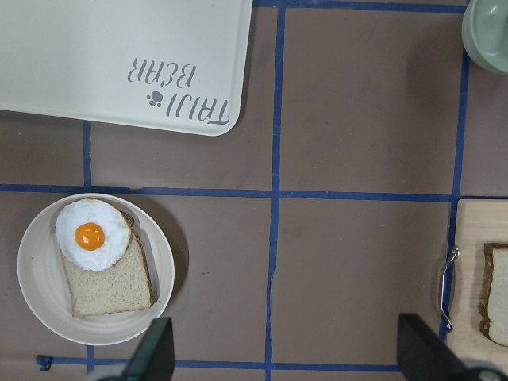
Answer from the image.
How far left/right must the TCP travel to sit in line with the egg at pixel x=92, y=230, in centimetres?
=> 21.6 centimetres left
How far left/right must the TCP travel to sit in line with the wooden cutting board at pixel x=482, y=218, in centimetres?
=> 28.0 centimetres right
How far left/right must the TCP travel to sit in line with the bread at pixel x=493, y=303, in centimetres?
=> 29.3 centimetres right
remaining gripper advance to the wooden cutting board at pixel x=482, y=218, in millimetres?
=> 317 millimetres
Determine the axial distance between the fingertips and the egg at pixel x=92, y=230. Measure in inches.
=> 11.7 inches
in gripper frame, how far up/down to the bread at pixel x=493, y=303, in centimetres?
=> 12.2 centimetres down
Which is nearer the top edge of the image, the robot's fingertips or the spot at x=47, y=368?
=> the robot's fingertips
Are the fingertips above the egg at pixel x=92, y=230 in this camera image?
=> no
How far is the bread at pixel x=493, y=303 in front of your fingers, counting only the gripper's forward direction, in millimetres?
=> 301 millimetres
